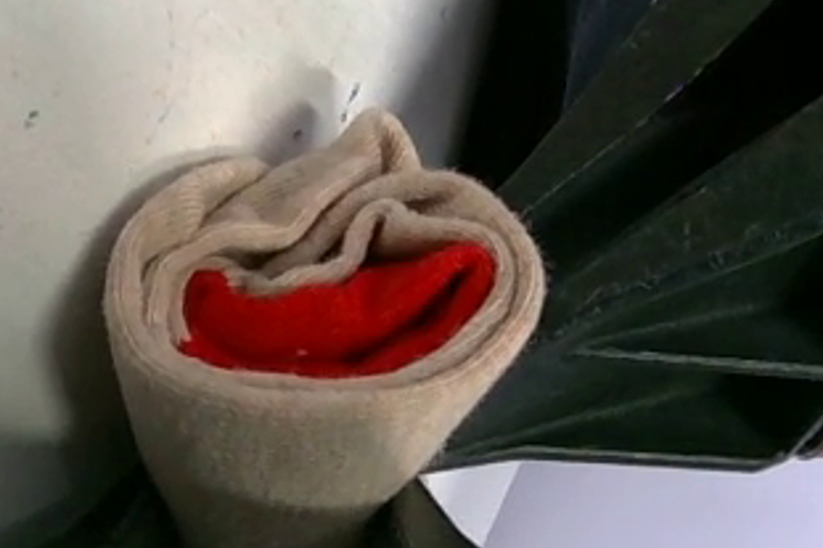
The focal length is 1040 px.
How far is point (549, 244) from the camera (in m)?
0.155
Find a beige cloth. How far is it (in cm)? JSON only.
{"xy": [273, 467], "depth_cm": 11.0}
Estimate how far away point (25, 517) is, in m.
0.122
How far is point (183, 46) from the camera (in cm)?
11.1
